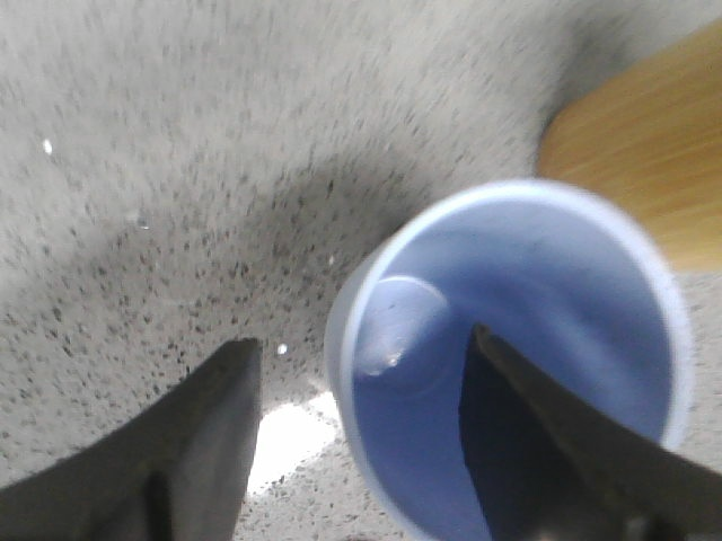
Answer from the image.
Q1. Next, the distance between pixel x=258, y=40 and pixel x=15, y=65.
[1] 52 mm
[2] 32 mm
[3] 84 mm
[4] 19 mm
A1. [3] 84 mm

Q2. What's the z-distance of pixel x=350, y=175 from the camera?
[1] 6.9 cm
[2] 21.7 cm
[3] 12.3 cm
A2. [2] 21.7 cm

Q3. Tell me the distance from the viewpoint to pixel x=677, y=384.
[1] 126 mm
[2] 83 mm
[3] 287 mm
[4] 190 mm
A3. [1] 126 mm

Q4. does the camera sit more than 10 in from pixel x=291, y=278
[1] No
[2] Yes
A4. [1] No

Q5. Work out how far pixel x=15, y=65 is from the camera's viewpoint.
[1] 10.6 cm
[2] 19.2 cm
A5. [2] 19.2 cm

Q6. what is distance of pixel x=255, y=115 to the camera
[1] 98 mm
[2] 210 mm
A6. [2] 210 mm

